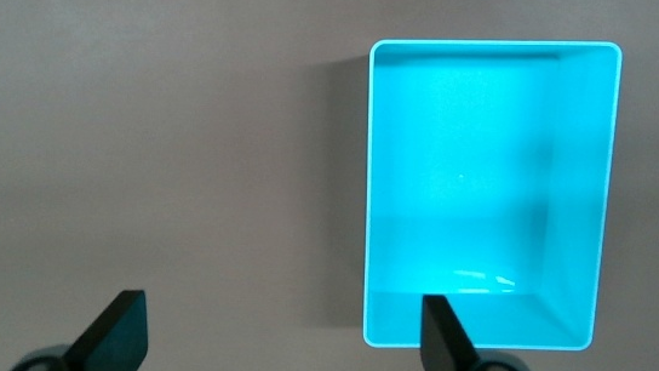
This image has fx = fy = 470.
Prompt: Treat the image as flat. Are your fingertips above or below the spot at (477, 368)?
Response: above

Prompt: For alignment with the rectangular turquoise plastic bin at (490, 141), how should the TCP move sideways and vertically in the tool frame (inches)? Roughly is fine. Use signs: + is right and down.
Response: +9, +0

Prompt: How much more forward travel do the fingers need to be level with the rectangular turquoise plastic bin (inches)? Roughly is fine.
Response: 15

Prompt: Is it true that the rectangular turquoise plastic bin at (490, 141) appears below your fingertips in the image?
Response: no

